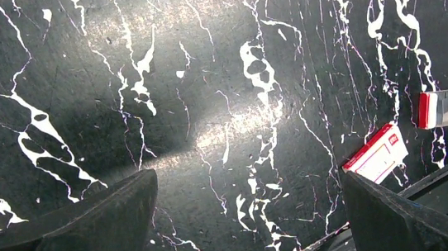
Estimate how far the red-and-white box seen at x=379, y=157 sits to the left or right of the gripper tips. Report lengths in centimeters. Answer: right: 12.6
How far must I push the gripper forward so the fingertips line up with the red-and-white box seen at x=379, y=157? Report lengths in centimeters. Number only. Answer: 11.0
